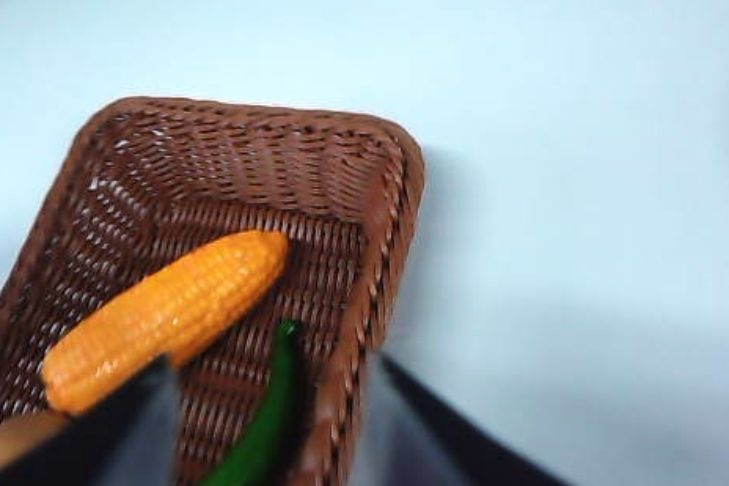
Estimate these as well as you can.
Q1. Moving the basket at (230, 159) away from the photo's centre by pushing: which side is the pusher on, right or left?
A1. Right

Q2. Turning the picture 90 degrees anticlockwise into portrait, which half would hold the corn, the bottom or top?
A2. Bottom

